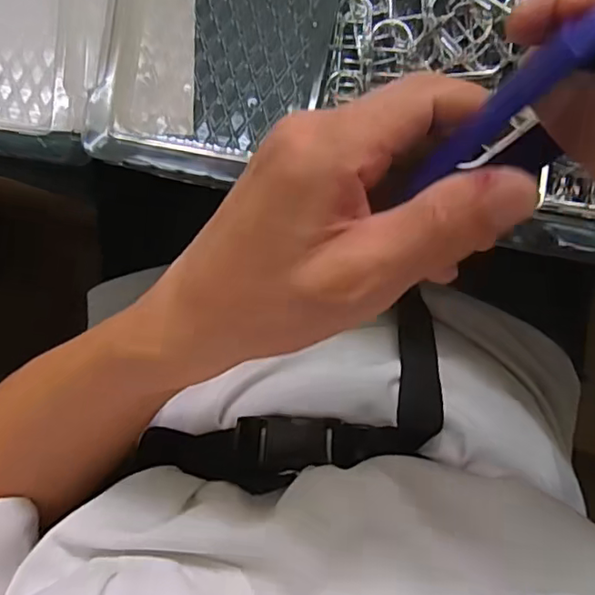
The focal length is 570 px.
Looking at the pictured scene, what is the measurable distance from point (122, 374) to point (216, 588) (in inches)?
4.18

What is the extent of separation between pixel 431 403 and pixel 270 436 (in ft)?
0.307

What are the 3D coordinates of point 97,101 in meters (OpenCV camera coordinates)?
(-0.105, -0.104, 0.291)

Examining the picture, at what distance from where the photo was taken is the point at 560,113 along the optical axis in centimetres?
17.2

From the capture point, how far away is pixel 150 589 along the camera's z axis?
0.837 ft

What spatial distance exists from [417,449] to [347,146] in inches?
8.03

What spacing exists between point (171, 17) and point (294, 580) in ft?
0.958

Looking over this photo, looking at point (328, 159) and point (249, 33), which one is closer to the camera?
point (328, 159)

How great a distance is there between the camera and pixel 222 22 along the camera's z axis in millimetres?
307

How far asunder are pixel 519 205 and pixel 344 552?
0.592ft

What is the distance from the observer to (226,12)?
30.5 centimetres

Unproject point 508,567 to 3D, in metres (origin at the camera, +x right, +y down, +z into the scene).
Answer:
(0.093, 0.118, 0.267)

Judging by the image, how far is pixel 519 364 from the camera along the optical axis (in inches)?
17.55

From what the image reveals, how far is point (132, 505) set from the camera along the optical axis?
11.60 inches

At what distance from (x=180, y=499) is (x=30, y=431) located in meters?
0.082

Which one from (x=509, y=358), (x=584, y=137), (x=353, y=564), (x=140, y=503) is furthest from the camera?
(x=509, y=358)

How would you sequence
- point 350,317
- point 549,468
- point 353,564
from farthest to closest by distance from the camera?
point 549,468
point 353,564
point 350,317

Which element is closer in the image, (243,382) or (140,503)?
(140,503)

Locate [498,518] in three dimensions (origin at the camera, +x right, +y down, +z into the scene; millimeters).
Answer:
(96, 105, 288)

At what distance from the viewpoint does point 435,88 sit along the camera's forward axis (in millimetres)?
185

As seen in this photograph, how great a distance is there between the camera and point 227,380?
1.143ft

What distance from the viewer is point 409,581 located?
0.859 ft

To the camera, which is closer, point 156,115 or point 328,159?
point 328,159
